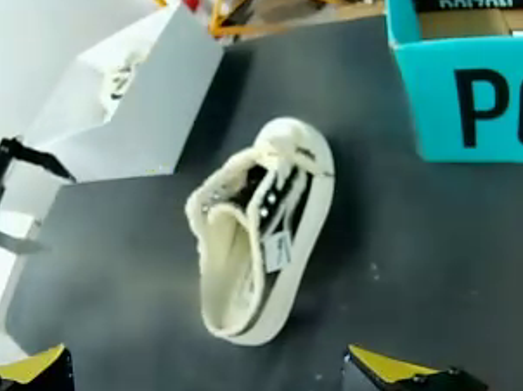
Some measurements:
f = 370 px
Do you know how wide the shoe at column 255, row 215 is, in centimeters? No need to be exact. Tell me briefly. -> Roughly 14 centimeters.
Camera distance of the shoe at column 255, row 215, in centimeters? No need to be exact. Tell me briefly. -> Close to 32 centimeters.
